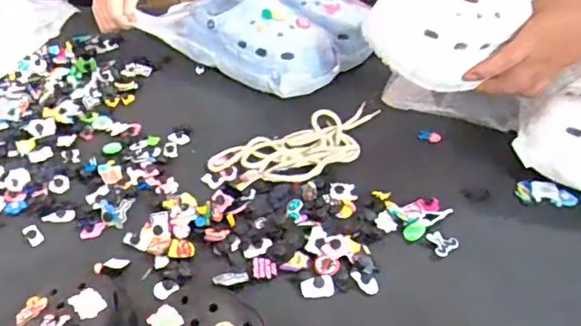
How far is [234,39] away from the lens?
782 millimetres

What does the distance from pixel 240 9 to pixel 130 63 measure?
0.213m

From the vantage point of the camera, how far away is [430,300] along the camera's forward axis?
0.507 meters

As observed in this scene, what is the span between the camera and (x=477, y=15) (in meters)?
0.572

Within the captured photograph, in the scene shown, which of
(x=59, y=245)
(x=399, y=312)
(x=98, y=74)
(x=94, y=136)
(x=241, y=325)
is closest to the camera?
(x=241, y=325)

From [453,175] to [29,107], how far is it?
1.939ft

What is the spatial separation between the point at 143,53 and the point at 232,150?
36.7 cm

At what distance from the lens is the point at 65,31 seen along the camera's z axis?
36.51 inches

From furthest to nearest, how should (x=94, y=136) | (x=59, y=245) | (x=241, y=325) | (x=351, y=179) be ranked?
(x=94, y=136), (x=351, y=179), (x=59, y=245), (x=241, y=325)

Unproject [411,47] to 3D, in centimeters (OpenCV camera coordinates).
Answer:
(12.8, -12.2, 57.6)

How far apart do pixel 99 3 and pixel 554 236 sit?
745mm

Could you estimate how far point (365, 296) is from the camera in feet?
1.679

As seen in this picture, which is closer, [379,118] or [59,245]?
[59,245]

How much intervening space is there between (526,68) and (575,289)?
0.782 feet

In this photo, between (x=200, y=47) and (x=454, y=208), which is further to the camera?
(x=200, y=47)

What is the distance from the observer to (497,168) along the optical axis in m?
0.616

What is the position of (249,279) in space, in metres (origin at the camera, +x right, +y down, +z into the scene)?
(-0.041, 0.117, 0.520)

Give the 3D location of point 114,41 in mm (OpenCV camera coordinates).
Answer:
(-308, -211, 920)

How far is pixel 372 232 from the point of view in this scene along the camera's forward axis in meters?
0.569

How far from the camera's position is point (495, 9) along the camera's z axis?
0.581 meters

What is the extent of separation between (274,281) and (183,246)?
0.346 feet

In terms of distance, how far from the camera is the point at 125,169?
645 mm

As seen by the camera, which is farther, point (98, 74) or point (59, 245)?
point (98, 74)
